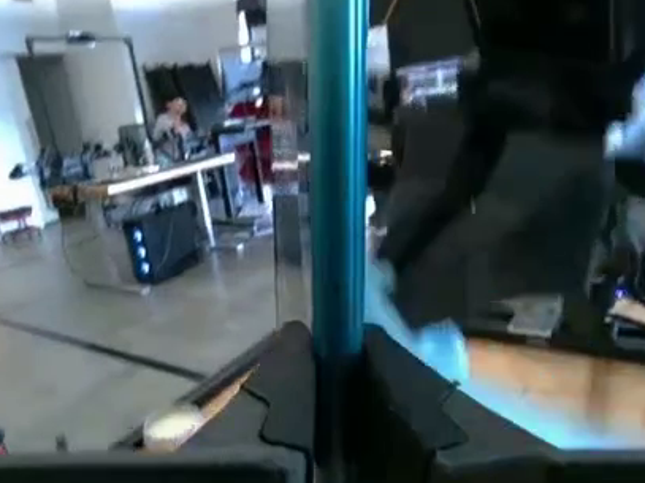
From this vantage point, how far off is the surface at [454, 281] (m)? 0.15 m
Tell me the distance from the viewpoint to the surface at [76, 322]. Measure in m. 3.29 m
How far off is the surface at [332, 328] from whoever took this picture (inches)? 3 in
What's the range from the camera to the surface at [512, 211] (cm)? 15 cm
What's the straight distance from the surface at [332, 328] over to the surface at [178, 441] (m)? 0.49 m
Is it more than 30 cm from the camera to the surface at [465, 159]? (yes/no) no
